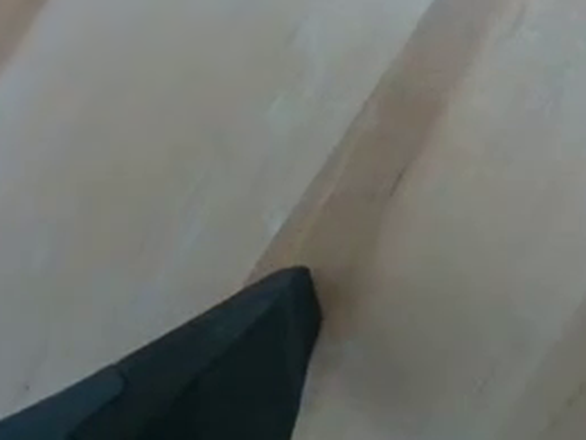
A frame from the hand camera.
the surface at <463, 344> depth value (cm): 11.4
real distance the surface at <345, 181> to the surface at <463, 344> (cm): 3.2
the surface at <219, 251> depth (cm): 11.3
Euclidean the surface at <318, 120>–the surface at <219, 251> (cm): 2.4
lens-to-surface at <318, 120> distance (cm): 10.9
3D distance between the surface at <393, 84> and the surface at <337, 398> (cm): 4.9
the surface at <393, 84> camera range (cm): 10.8
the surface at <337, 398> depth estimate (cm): 11.6
